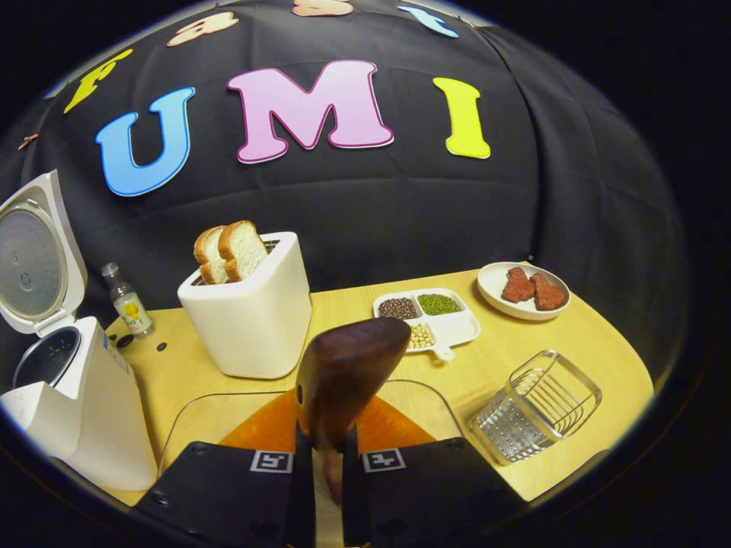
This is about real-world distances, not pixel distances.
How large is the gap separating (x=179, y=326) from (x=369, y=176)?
0.555m

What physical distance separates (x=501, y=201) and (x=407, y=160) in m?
0.341

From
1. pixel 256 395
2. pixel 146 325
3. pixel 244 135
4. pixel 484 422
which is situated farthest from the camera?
pixel 244 135

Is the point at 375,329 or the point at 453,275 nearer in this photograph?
the point at 375,329

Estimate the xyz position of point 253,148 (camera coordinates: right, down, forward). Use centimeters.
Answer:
(-22.5, -31.0, 41.2)

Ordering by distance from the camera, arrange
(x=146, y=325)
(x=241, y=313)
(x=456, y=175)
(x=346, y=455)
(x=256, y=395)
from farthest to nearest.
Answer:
(x=456, y=175) > (x=146, y=325) > (x=256, y=395) > (x=241, y=313) > (x=346, y=455)

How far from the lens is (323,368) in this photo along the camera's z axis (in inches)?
2.47

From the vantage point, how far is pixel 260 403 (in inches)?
9.24

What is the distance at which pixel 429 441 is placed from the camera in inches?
2.88

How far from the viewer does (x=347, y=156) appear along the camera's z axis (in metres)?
0.478

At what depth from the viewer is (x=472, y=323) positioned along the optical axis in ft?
1.130

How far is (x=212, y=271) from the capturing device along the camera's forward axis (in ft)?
0.775

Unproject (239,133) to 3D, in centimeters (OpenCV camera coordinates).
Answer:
(-25.2, -34.9, 38.6)

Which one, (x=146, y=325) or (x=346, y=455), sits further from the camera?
(x=146, y=325)

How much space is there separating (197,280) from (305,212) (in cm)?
32.5

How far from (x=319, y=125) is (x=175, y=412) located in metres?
0.644

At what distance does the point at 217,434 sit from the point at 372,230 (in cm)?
53.9

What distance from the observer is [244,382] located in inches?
10.44

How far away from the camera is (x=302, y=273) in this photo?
38.3 cm

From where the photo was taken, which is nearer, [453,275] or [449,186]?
[453,275]

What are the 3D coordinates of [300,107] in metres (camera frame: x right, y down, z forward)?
(-0.120, -0.415, 0.397)

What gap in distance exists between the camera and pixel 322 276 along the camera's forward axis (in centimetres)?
58.4

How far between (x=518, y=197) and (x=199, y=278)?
0.868 m
